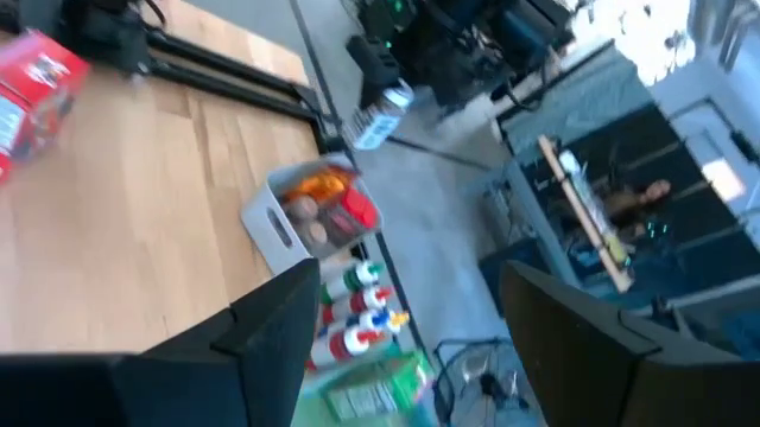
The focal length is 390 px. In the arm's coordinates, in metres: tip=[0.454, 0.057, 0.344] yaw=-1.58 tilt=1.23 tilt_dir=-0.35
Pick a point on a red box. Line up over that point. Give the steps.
Red box: pixel (43, 71)
Where the gripper would land: below the picture
Gap right in the picture ~ -0.161 m
Gap up in the picture ~ 0.219 m
Picture right, in the arm's axes = (cos(yaw), sin(yaw)) = (cos(-1.58), sin(-1.58)) = (-0.009, -1.000)
Picture up, in the arm's axes = (-sin(yaw), cos(yaw)) = (1.000, -0.009)
Move = gap right * picture right + gap up * picture up = -0.161 * (-0.009, -1.000) + 0.219 * (1.000, -0.009) = (0.220, 0.159) m
Target = tip + move = (0.454, 0.057) + (0.220, 0.159) = (0.674, 0.216) m
Distance to move = sqrt(0.220**2 + 0.159**2) = 0.271 m
Lined up before the move (within 0.02 m)? 0.271 >= 0.02, so no
